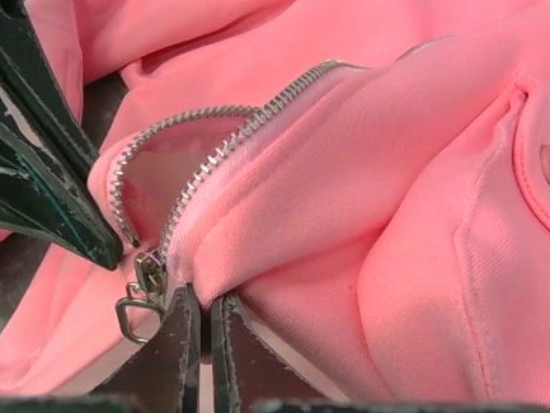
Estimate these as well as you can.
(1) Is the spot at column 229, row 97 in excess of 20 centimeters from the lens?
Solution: yes
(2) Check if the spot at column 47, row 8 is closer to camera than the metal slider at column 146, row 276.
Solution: no
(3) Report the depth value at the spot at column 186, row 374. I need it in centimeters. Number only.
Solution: 8.6
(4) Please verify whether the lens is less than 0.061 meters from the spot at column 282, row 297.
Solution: no
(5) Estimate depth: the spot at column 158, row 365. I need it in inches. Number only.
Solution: 3.5
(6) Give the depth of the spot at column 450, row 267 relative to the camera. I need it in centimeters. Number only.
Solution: 14.7
